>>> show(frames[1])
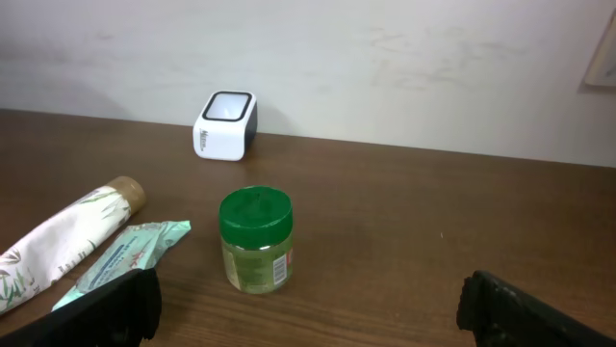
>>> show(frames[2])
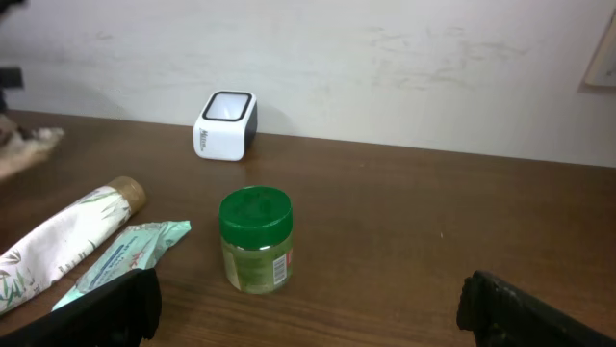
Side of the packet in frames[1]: left.
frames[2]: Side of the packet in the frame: left.
